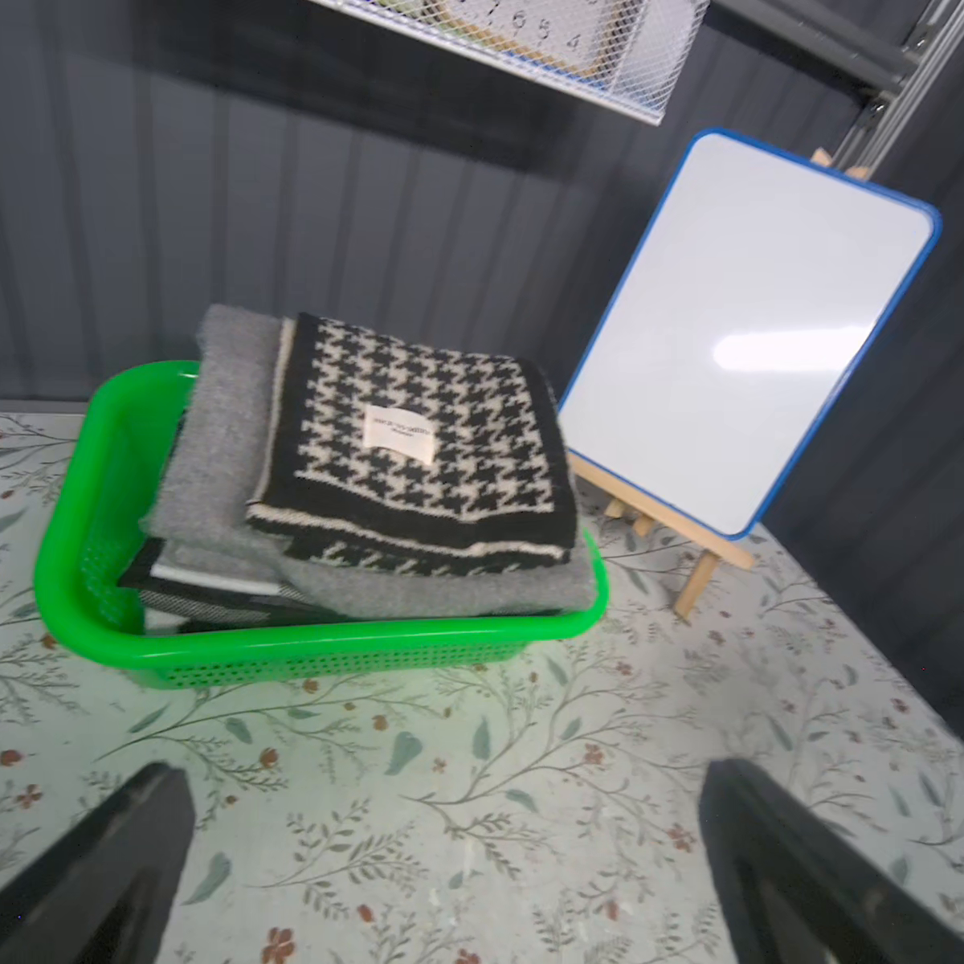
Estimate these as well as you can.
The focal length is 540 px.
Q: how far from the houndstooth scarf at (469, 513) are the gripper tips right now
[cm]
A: roughly 24.5 cm
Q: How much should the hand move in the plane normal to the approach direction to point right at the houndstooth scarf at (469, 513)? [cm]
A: 1.9 cm right, 8.3 cm down
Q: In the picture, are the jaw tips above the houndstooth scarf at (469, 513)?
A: no
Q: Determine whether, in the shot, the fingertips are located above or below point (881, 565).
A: below
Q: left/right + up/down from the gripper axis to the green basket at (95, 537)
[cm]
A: 21.6 cm left, 9.6 cm down
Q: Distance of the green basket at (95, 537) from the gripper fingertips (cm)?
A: roughly 32.7 cm
